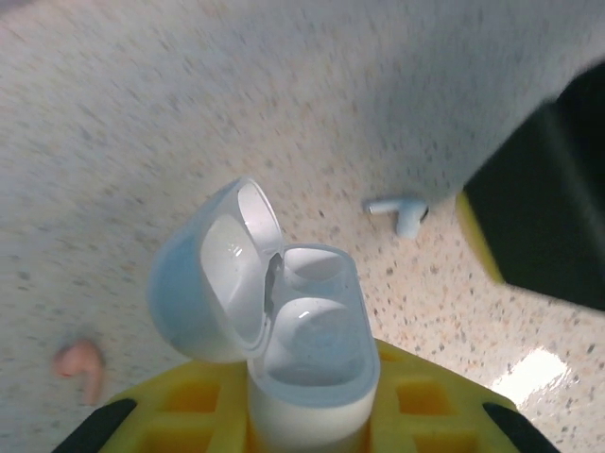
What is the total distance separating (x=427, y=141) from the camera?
0.712ft

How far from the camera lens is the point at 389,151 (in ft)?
0.71

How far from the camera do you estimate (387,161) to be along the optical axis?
214 mm

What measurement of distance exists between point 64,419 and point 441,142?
0.25 m

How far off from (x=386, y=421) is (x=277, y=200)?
6.27 inches

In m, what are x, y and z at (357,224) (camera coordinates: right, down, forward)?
(0.031, -0.001, 0.204)

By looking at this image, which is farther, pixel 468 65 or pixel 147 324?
pixel 468 65

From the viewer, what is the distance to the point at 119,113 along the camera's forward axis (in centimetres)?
21.9

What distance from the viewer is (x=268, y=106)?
222 millimetres

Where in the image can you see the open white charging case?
[312,344]

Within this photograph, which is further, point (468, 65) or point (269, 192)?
point (468, 65)

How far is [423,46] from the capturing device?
233mm

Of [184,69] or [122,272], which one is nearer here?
[122,272]

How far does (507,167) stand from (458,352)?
0.12 metres

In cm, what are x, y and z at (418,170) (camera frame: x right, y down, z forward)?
(6.7, -3.2, 21.3)

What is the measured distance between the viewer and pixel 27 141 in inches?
8.44

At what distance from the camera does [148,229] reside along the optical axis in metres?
0.20

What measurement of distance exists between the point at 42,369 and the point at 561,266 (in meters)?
0.23
